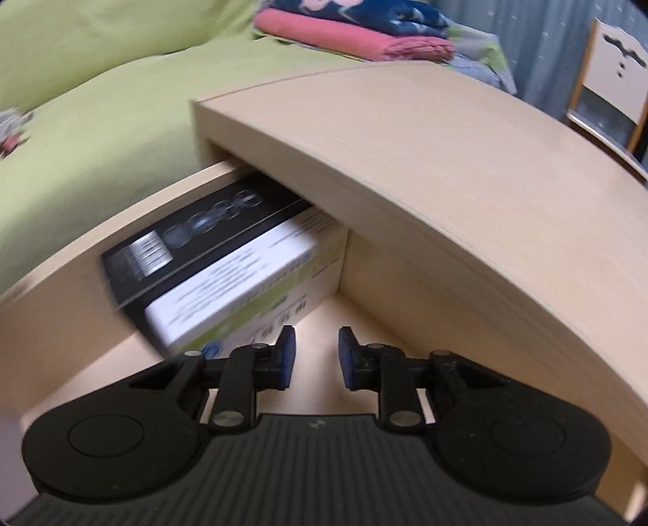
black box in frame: True
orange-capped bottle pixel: Not in the image
